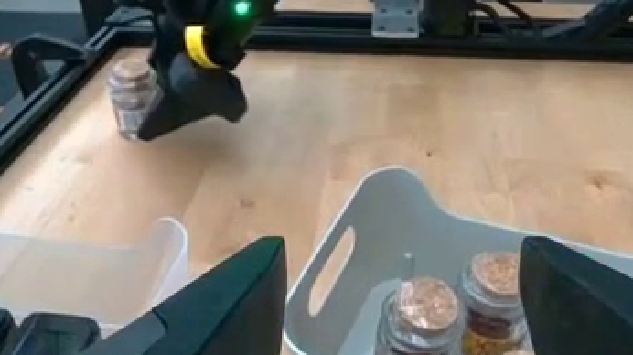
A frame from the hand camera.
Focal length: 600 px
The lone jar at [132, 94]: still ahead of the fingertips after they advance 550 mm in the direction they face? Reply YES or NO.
NO
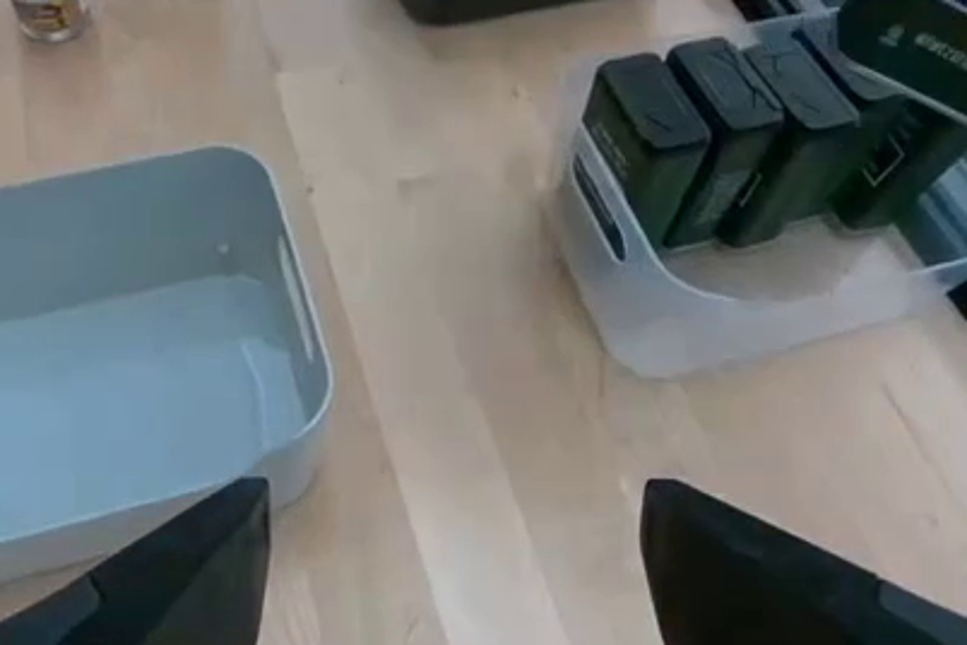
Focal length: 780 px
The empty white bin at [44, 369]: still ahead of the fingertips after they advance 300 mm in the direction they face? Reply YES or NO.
NO
